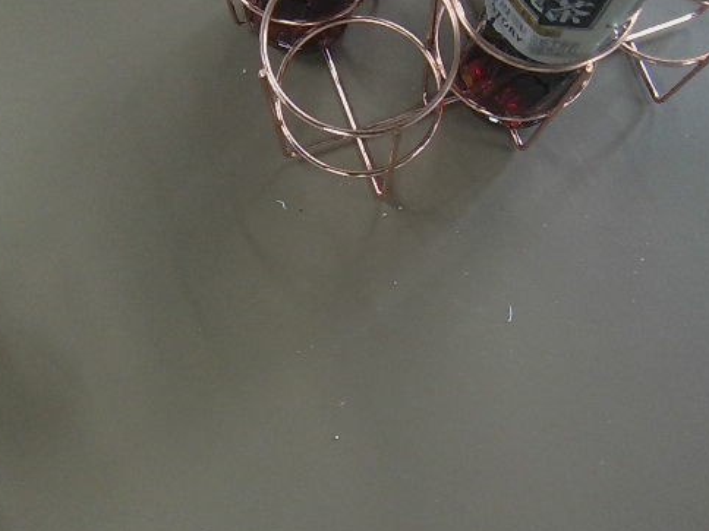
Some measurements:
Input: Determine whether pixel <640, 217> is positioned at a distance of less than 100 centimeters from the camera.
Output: Yep
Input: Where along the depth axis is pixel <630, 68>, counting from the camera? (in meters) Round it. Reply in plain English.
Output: The camera is separated from pixel <630, 68> by 0.42 meters.
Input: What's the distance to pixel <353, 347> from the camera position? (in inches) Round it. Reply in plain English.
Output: In camera coordinates, pixel <353, 347> has a depth of 15 inches.
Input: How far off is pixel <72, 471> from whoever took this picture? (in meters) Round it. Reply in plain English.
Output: Pixel <72, 471> lies at roughly 0.38 meters from the camera.
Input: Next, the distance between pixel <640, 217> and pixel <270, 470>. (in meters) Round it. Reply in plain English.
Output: distance from pixel <640, 217> to pixel <270, 470> is roughly 0.26 meters
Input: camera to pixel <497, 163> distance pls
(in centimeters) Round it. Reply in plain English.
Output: Seen from the camera, pixel <497, 163> lies at a depth of 41 centimeters.
